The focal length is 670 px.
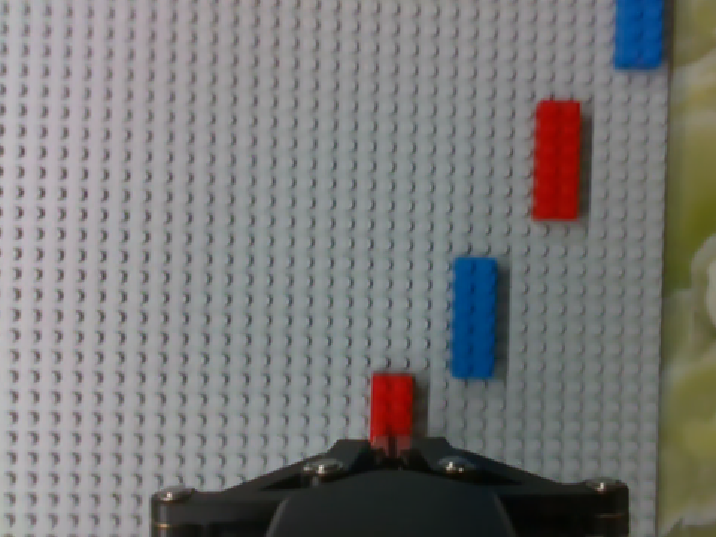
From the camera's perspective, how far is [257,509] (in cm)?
11.6

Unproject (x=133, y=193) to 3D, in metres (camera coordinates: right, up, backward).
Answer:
(-0.086, 0.029, -0.268)

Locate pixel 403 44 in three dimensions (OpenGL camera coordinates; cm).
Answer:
(1.8, 9.0, -26.8)

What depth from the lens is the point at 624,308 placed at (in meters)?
0.269

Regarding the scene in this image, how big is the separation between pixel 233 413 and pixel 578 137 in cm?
17.3

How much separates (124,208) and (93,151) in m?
0.025

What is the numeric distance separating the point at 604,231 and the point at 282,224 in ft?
0.425

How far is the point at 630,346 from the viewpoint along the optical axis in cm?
26.9

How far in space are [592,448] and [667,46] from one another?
167mm

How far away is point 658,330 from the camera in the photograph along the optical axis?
26.9 centimetres

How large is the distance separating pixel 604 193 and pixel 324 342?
12.8 centimetres

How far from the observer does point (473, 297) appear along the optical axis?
0.855 feet

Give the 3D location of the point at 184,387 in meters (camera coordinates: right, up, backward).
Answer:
(-0.067, -0.046, -0.269)

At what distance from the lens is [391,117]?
0.882ft

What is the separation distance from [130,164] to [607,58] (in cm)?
19.4

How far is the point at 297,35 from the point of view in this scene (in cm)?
26.8

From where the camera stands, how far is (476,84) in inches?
10.57

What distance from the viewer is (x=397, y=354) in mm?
269
